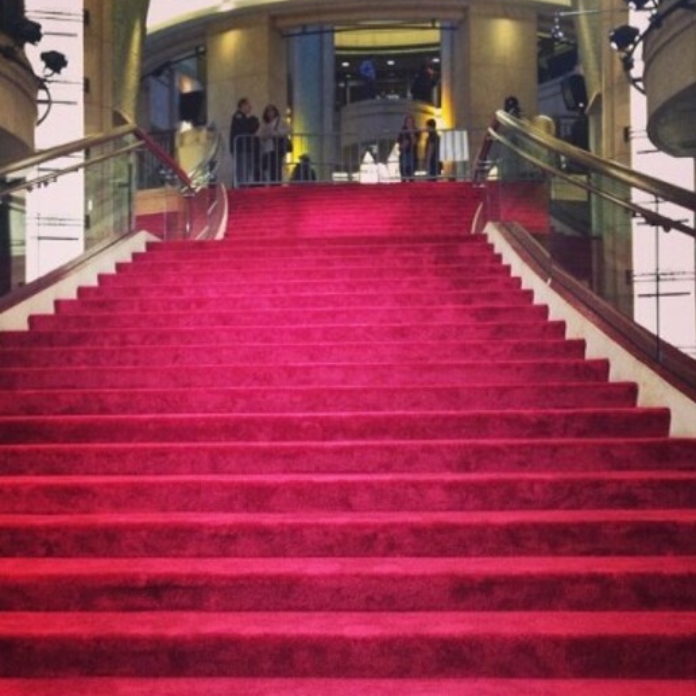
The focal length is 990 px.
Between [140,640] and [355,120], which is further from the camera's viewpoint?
[355,120]

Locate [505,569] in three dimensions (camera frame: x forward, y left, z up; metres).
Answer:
(3.05, -0.49, -0.69)

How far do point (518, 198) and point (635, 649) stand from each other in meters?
5.12

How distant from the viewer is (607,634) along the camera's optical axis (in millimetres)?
2725

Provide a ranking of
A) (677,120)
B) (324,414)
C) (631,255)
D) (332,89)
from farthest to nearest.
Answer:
1. (332,89)
2. (677,120)
3. (631,255)
4. (324,414)

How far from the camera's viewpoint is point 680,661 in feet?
8.90

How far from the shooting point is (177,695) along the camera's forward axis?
2.61 meters

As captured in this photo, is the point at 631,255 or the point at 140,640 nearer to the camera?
the point at 140,640

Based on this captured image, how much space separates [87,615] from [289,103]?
726 inches

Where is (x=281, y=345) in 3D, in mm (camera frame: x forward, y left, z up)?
(5299, 357, 11)

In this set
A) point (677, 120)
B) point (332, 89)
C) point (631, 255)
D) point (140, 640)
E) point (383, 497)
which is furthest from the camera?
point (332, 89)

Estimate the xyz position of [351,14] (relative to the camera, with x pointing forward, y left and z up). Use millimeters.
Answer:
(17589, -60, 5913)

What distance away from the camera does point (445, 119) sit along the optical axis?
1888 centimetres

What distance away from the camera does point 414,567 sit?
312cm

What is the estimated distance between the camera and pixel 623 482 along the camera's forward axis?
359 cm

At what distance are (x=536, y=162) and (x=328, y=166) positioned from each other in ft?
40.2

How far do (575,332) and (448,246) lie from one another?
2.16 metres

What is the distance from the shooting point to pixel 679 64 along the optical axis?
7.03 m

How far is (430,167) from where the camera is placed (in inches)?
627

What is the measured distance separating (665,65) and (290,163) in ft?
31.9

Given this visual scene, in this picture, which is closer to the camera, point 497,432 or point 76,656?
point 76,656

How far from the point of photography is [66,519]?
3472mm

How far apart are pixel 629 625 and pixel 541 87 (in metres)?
24.2
